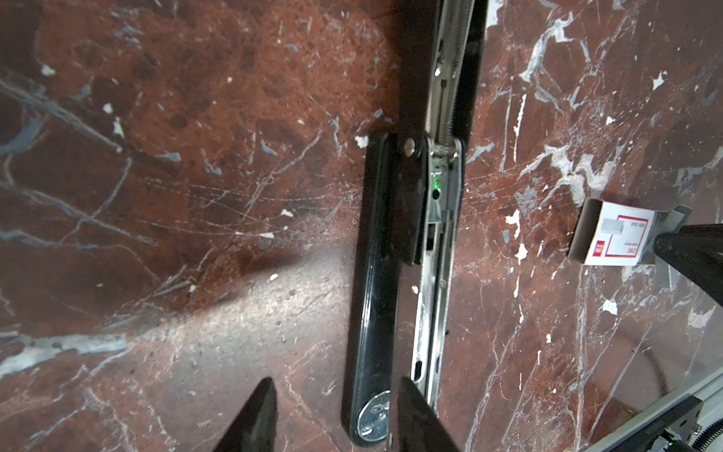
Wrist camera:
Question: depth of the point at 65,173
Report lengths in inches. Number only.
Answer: 3.3

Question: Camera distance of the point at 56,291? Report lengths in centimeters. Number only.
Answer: 9.0

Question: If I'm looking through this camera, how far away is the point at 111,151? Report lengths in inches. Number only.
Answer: 3.5

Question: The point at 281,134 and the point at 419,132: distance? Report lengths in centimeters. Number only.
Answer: 5.2

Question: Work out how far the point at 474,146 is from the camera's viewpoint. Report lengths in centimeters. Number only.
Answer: 15.6

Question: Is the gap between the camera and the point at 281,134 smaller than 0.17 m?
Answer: yep

